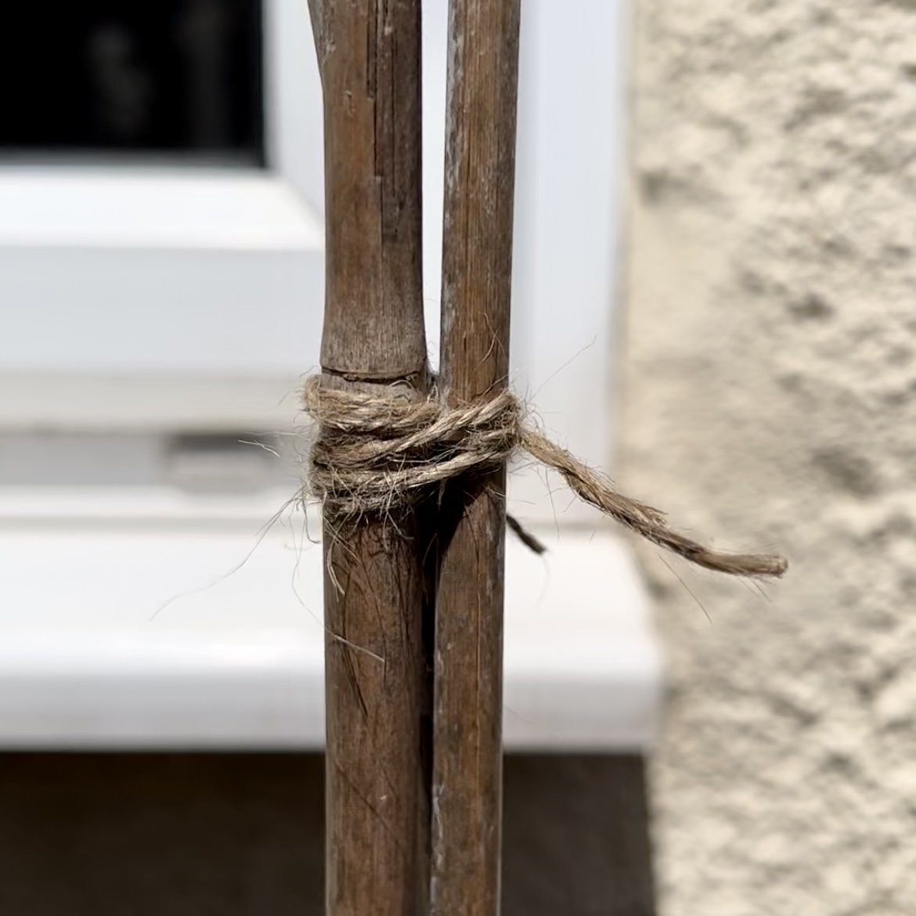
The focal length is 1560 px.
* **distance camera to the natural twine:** 203 millimeters
